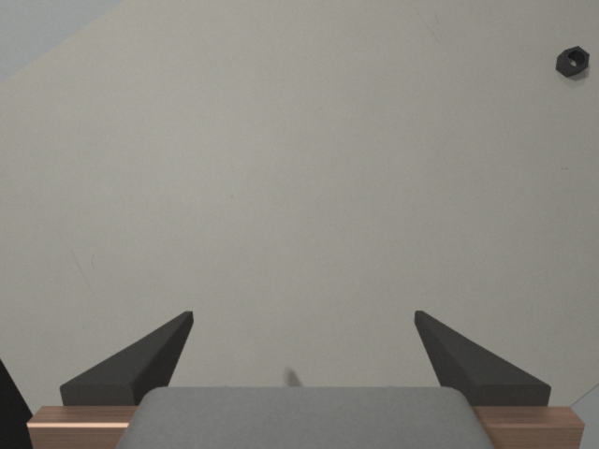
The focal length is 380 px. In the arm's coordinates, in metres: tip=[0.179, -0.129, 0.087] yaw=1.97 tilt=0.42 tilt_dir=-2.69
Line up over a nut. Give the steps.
Nut: pixel (577, 57)
Going straight down, the gripper lands at: (306, 303)
Offset right in the picture: about 0.146 m
Offset up in the picture: about 0.130 m
Picture right, in the arm's axes = (cos(yaw), sin(yaw)) = (cos(1.97), sin(1.97)) = (-0.389, 0.921)
Picture up, in the arm's axes = (-sin(yaw), cos(yaw)) = (-0.921, -0.389)
Move = offset right * picture right + offset up * picture up = 0.146 * (-0.389, 0.921) + 0.130 * (-0.921, -0.389) = (-0.177, 0.084) m
Goal = tip + move = (0.179, -0.129) + (-0.177, 0.084) = (0.002, -0.045) m
Length of the move = sqrt((-0.177)^2 + 0.084^2) = 0.196 m
Lined up before moving (within 0.02 m)? 0.196 >= 0.02, so no
